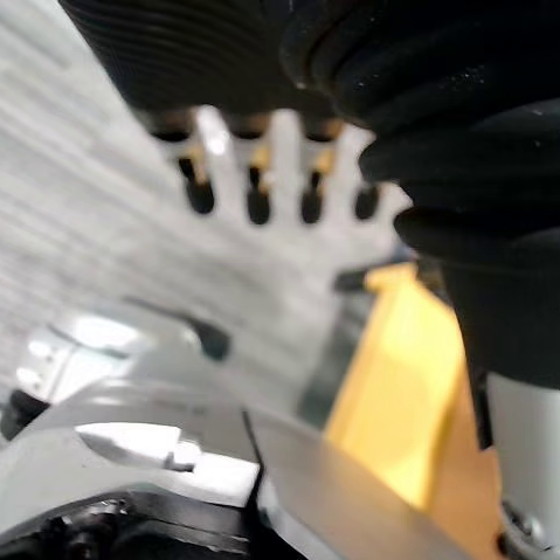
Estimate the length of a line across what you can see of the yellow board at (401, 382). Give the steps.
Physical size ≈ 16.6 cm
Edge pixels: (349, 369), (455, 397)
Apparent size = √((455 − 349)² + (397 − 369)²) = 110 px
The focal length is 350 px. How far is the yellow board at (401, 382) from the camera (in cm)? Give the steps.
Distance from the camera = focal length × physical size ÷ apparent size = 350 × 16.6 ÷ 110 = 52.8 cm
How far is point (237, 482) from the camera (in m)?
0.10
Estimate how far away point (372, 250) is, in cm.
73.1
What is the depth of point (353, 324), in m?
0.70
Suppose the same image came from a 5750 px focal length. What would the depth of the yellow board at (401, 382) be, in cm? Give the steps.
Distance from the camera = focal length × physical size ÷ apparent size = 5750 × 16.6 ÷ 110 = 867.7 cm
